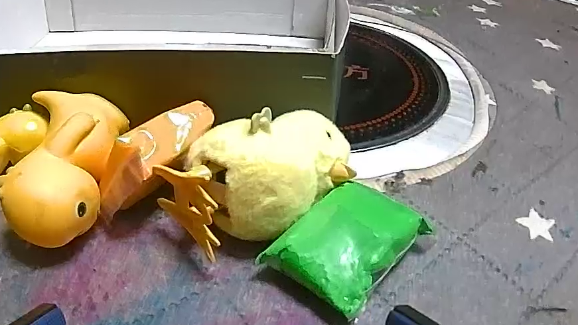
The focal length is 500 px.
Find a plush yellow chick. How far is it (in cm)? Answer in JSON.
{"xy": [256, 172], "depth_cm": 20.5}
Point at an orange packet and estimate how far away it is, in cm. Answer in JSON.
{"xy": [164, 139], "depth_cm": 23.4}
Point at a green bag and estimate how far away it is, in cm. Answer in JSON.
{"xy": [356, 232], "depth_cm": 20.5}
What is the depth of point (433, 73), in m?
0.38
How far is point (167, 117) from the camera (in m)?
0.24
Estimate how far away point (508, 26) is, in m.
0.45
